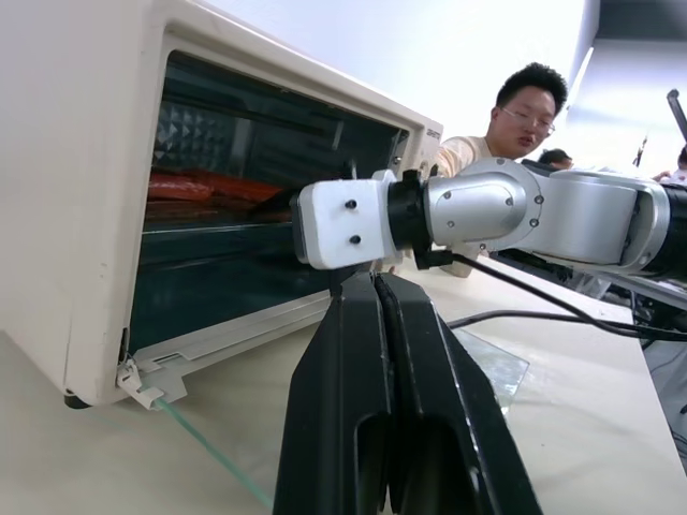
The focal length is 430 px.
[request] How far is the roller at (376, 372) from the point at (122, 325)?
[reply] No roller in this image.
[request] Give a pixel on a person, and its distance along the optical axis in cm.
[reply] (514, 107), 102 cm
